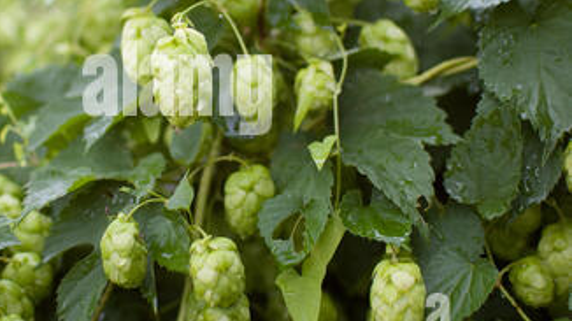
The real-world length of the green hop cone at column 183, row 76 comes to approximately 36 millimeters.
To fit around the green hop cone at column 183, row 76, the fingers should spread 21 millimeters.
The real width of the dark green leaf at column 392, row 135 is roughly 44 millimeters.
